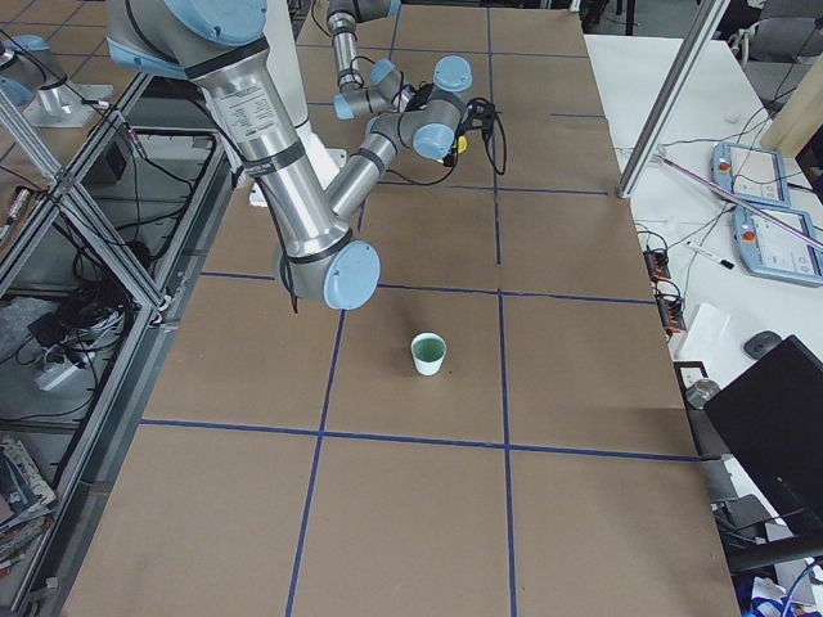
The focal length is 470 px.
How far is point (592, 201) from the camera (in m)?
1.442
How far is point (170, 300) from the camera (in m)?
2.212
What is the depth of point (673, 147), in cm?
174.8
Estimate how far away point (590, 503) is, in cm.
94.3
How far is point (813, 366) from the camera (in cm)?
74.1
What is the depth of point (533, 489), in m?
0.957
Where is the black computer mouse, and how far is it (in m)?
(761, 342), 1.224 m
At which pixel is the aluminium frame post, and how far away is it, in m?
(707, 22), 1.015 m
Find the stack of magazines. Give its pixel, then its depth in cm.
(27, 500), 152.3 cm
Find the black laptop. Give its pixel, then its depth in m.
(770, 420), 0.830 m
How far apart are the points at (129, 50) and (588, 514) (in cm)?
108.4
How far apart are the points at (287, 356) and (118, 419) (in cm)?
123.2
